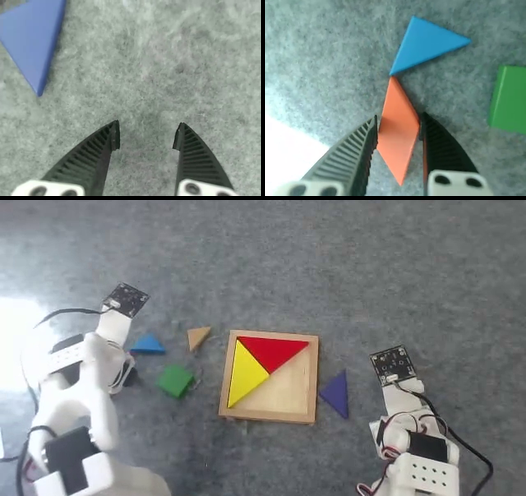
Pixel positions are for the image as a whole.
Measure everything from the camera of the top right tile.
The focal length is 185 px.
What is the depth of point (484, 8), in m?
0.10
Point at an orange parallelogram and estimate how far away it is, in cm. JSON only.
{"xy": [397, 140], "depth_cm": 11.9}
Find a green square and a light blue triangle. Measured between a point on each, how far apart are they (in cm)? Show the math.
Green square: pixel (509, 100), depth ≈ 9.8 cm
Light blue triangle: pixel (426, 43), depth ≈ 10.0 cm
Difference in the image plane ≈ 5.3 cm
Depth difference = 10.0 - 9.8 = 0.2 cm
Total distance = √(difference in the image plane² + depth difference²) = √(5.3² + 0.2²) = 5.3 cm
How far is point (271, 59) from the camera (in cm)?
12.1
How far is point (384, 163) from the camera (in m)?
0.13
